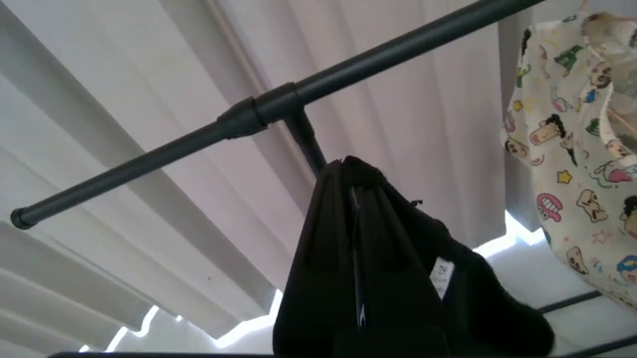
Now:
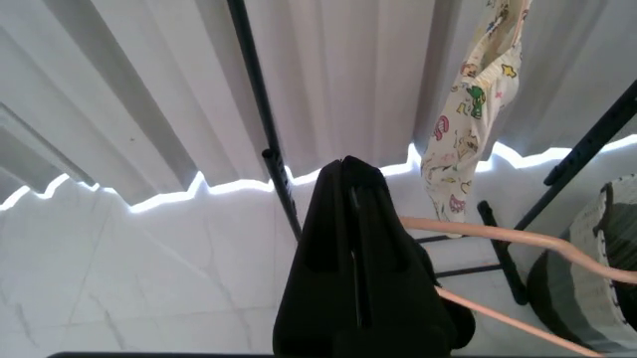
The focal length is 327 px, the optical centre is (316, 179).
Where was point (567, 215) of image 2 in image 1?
out of view
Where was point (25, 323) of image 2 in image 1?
out of view
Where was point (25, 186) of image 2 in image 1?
[123, 327]
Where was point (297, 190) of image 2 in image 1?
hidden
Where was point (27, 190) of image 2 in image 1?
[126, 331]
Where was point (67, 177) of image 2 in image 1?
[157, 308]
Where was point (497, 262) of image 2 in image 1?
out of view
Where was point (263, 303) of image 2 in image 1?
out of view
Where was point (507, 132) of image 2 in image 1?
hidden
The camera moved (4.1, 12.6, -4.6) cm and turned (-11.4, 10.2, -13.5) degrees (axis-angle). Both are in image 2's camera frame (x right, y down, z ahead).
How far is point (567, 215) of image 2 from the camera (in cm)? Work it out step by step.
Match in image 1: out of view, so can't triangulate
Estimated depth: about 131.9 cm
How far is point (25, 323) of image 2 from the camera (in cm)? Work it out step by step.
Match in image 1: out of view, so can't triangulate
Estimated depth: about 122.1 cm
